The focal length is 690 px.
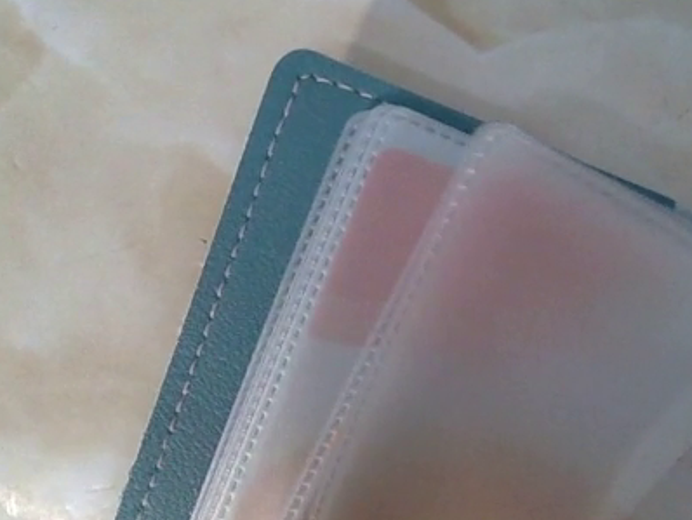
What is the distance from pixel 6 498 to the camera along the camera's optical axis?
0.347 feet

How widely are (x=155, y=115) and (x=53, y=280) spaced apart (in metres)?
0.029

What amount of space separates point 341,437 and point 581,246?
42 millimetres

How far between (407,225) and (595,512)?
1.85 inches

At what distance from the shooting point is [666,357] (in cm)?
8.9

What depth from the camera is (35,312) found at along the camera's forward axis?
106 millimetres

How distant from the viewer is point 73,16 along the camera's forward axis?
0.107m

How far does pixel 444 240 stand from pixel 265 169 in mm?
27

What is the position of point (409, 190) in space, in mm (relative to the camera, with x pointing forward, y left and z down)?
(94, -9, -9)

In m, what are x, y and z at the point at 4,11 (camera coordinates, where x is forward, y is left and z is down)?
(0.108, 0.049, -0.036)

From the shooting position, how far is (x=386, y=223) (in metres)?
0.094

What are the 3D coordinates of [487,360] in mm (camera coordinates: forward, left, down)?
(92, -19, 14)

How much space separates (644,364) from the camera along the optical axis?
8.9 cm

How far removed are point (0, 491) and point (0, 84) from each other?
61mm

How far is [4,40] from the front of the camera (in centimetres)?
10.7

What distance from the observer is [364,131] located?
0.095 metres

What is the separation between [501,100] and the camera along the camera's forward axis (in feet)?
0.333
